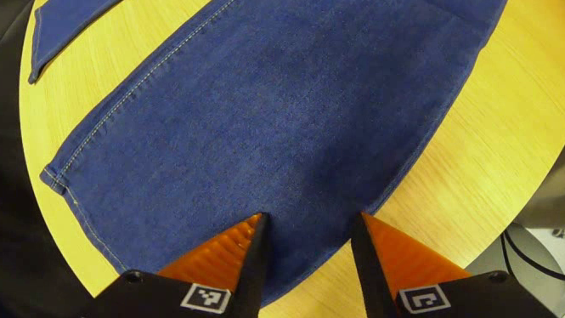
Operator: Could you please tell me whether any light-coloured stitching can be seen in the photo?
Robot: Yes, it can.
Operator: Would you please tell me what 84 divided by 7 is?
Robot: It is 12.
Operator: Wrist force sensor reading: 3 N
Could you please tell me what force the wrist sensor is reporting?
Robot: 3 N
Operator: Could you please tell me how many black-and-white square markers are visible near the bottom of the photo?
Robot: There are two black-and-white square markers.
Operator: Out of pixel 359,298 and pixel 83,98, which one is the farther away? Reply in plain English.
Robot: From the camera's viewpoint, the farther of pixel 359,298 and pixel 83,98 is pixel 83,98.
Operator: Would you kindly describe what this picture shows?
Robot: A gripper with two orange-padded fingers is held over a blue denim garment lying on a light yellow wooden table.
